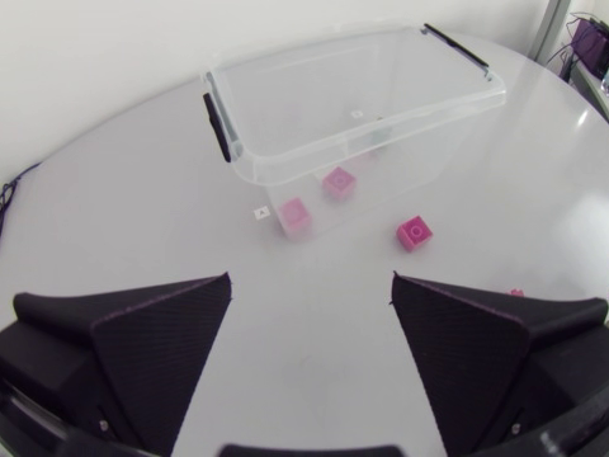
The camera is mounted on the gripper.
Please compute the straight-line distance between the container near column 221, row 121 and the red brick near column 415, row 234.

Approximately 25.0 centimeters.

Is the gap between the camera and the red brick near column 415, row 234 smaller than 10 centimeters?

no

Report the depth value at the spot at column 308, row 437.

The camera is 24.3 centimeters from the spot at column 308, row 437.

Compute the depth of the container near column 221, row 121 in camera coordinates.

About 21.0 centimeters.

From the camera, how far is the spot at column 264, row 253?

It's 34.0 centimeters away.

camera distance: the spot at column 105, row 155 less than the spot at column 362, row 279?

no

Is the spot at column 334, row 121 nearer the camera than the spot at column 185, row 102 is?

yes

